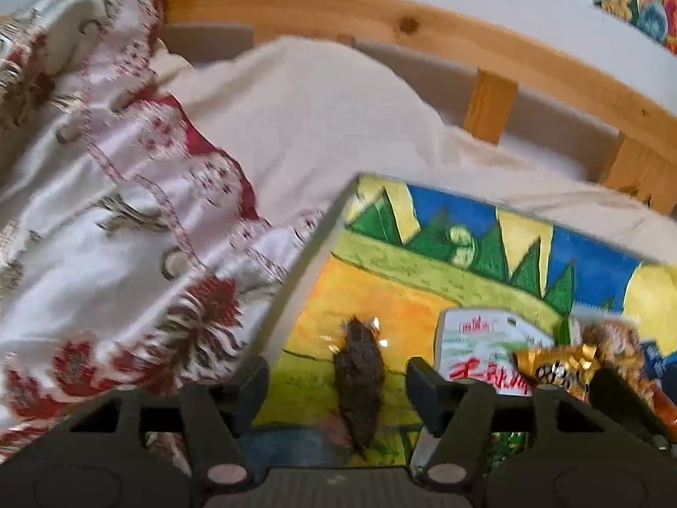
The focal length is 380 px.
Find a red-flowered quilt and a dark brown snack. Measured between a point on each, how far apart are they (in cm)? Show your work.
Red-flowered quilt: pixel (83, 237), depth ~ 19.2 cm
Dark brown snack: pixel (359, 377), depth ~ 20.1 cm
Difference in the image plane ~ 18.8 cm
Depth difference = 20.1 - 19.2 = 0.9 cm
Distance = sqrt(difference in the image plane**2 + depth difference**2) = sqrt(18.8**2 + 0.9**2) = 18.8 cm
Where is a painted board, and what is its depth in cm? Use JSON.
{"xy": [384, 292], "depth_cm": 25.4}
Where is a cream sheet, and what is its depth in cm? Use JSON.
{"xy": [313, 115], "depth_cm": 32.2}
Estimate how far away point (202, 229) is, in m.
0.258
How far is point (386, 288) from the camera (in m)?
0.256
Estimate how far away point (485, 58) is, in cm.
32.3
